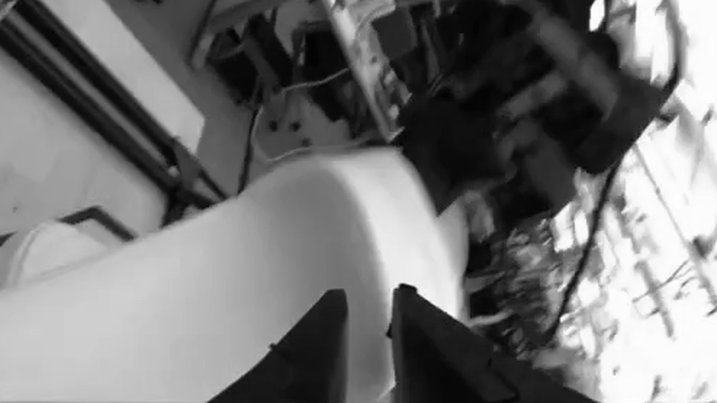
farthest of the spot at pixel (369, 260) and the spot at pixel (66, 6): the spot at pixel (66, 6)
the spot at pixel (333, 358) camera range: 6.9 centimeters
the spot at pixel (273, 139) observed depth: 293.6 centimeters
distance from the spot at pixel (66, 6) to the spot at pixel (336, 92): 235.5 centimeters
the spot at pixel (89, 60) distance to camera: 54.3 centimeters
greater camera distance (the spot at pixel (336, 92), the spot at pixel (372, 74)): the spot at pixel (336, 92)
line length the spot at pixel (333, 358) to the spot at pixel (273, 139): 294.4 centimeters
